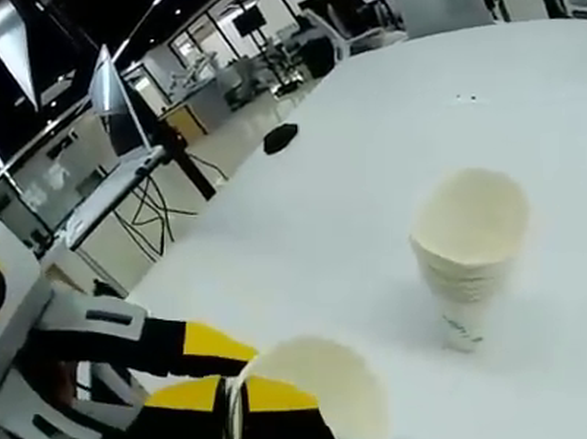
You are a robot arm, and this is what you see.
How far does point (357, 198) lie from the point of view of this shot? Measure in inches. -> 15.9in.
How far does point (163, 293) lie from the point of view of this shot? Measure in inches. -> 17.8in.
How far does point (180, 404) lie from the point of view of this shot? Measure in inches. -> 3.0in.
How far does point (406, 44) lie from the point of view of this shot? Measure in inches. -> 34.2in.
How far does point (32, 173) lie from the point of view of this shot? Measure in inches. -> 160.9in.
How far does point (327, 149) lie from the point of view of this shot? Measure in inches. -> 21.8in.
